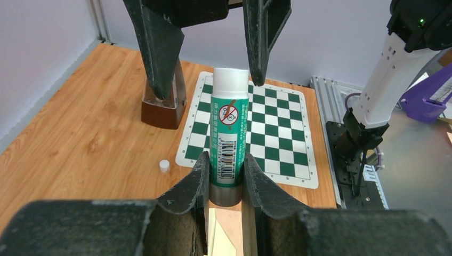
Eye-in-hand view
<question>How wide should I open the fingers to get around the glue stick? Roughly is fine. Use a full sentence.</question>
<answer>The real-world width of the glue stick is close to 18mm.</answer>
<question>Which is closer: the board, the glue stick? Use a full sentence.</question>
<answer>Depth-wise, of the board and the glue stick, the nearer is the glue stick.</answer>
<question>How long is the glue stick physically? Roughly is fine. Use a full sentence.</question>
<answer>The object referred to as the glue stick is roughly 72mm long.</answer>
<question>Estimate the real-world distance between the board at (278, 133) and the glue stick at (229, 93). Roughly is fine. Use a full sentence.</question>
<answer>In the real scene, the board at (278, 133) and the glue stick at (229, 93) are separated by 527mm, point to point.</answer>
